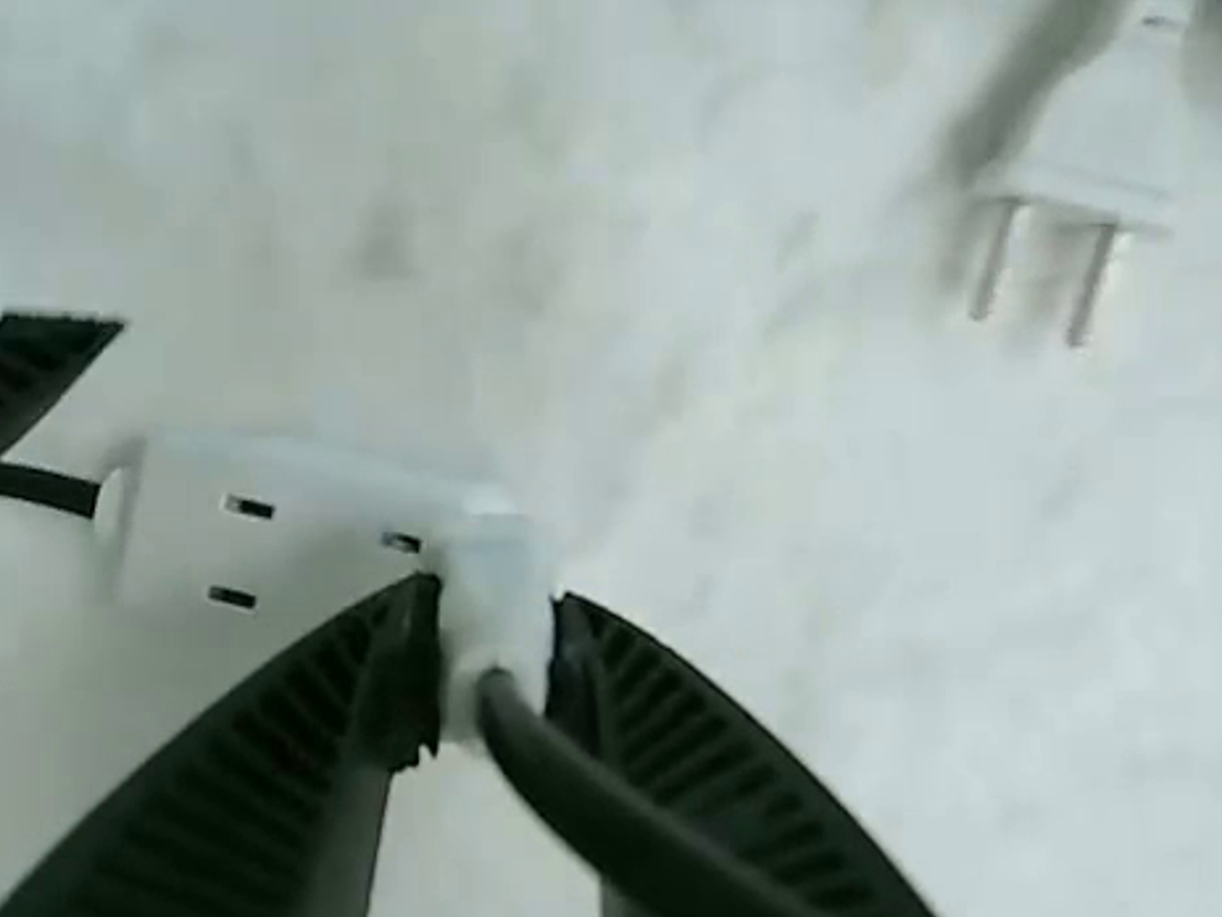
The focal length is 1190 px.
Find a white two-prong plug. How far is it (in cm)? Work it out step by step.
Location: (1094, 162)
Opposite edges: (1040, 104), (1175, 193)
Size in the image = sqrt((1175 - 1040)^2 + (193 - 104)^2) = 162 px
Actual size ≈ 2.1 cm
Distance = focal length * actual size / size in the image = 1190 * 2.1 / 162 = 15.4 cm
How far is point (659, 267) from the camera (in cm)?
17.2
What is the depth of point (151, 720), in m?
0.18
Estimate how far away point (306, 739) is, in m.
0.11
